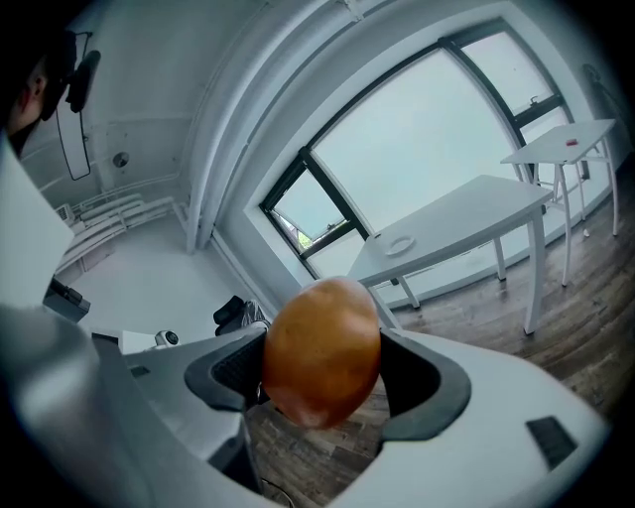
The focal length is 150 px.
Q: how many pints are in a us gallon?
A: 8 pints
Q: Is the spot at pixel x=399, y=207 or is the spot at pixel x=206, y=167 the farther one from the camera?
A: The spot at pixel x=399, y=207.
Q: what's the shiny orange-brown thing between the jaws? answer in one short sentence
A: it's a rounded, smooth item that looks like a potato or a bread roll.
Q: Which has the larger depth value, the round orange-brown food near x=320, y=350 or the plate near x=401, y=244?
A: The plate.
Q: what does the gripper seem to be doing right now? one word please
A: grasping
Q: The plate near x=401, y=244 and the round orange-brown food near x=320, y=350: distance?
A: About 69.2 cm.
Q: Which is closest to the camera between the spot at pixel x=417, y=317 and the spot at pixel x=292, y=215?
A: The spot at pixel x=417, y=317.
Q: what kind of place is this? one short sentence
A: it's a white-walled room with big windows and a wood-look floor.
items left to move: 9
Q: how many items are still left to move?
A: 9 items
